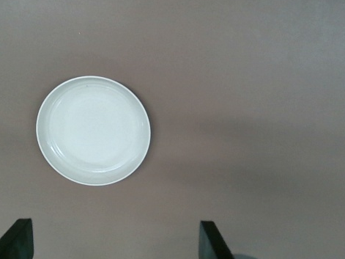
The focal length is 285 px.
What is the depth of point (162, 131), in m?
0.52
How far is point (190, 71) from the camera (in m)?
0.49
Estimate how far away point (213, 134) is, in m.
0.52
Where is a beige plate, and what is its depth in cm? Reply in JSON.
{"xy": [94, 130], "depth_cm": 51.3}
